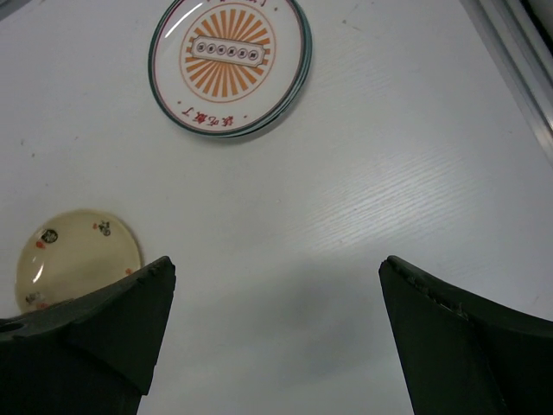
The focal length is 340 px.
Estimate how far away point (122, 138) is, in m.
0.411
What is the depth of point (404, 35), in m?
0.342
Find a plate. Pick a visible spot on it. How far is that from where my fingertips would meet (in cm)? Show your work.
Where the fingertips would meet: at (276, 263), depth ~ 14.9 cm
Plate: at (81, 251), depth ~ 40.7 cm
Ahead = object depth - fingertip depth = 40.7 - 14.9 = 25.8 cm
Right of the fingertips ~ -23.9 cm
Down from the fingertips ~ 2.7 cm
Distance = sqrt(ahead**2 + right**2 + down**2) = sqrt(25.8**2 + (-23.9)**2 + 2.7**2) = 35.3 cm
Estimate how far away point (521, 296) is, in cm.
30.2
